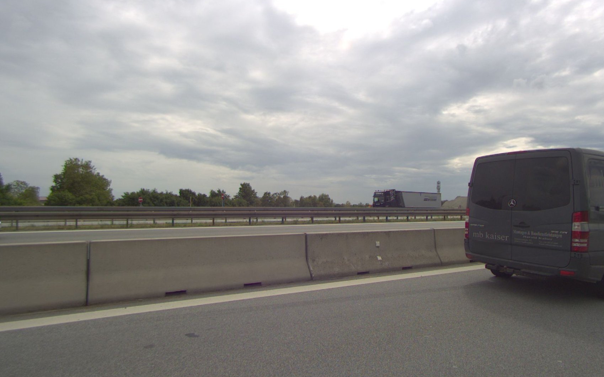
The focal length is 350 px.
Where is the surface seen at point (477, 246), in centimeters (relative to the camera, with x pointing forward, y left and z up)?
(504, -255, -81)

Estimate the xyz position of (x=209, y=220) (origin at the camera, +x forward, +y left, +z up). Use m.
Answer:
(20.28, 5.34, -1.77)

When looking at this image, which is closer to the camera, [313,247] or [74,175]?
[313,247]

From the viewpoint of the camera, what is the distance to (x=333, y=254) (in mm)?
6809

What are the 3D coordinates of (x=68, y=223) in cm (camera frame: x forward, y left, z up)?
(1654, 1099, -160)

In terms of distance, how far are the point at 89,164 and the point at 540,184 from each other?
7079 centimetres

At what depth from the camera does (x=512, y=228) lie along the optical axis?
4661 mm

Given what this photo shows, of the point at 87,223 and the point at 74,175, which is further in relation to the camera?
the point at 74,175

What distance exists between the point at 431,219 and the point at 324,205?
52.0ft

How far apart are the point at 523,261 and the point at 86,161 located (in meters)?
71.6

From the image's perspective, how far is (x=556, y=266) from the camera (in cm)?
454

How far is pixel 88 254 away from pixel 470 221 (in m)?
5.49

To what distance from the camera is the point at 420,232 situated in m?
5.92

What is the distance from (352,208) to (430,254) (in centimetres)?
1654

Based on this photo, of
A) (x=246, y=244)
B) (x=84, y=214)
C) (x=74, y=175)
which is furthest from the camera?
(x=74, y=175)

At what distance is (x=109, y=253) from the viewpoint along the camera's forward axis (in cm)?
498

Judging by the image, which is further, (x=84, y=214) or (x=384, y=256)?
(x=84, y=214)

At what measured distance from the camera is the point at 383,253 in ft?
24.3

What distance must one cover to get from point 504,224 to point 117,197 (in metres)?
59.3

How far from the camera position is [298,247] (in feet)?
21.4

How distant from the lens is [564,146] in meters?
5.03

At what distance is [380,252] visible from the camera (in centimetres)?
743

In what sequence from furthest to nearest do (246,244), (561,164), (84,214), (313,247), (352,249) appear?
(84,214), (352,249), (313,247), (246,244), (561,164)
